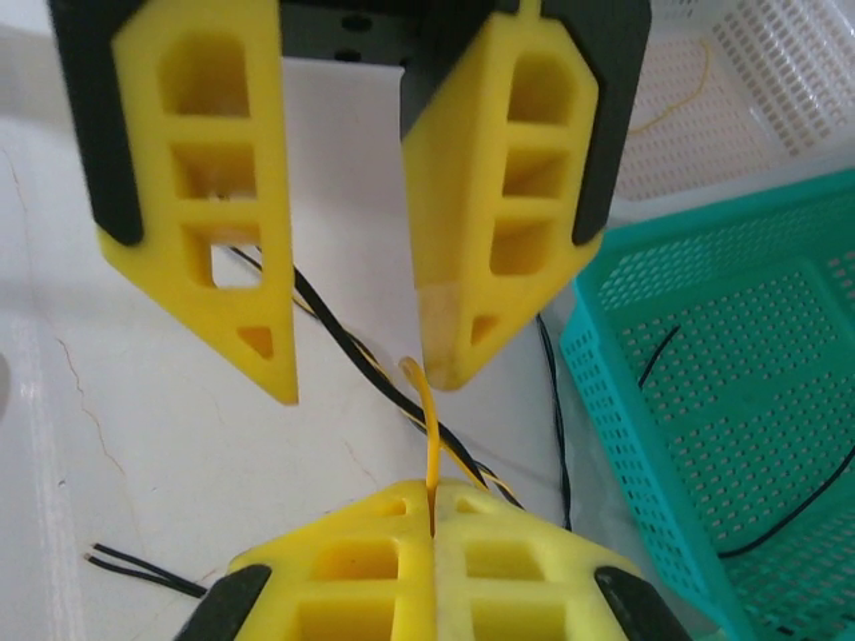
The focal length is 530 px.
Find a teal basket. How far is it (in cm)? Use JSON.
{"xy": [738, 426], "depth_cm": 40.8}
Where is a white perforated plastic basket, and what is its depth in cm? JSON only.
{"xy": [770, 107], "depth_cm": 51.7}
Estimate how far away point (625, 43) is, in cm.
8.0
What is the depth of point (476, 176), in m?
0.083
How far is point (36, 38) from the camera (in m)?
0.392
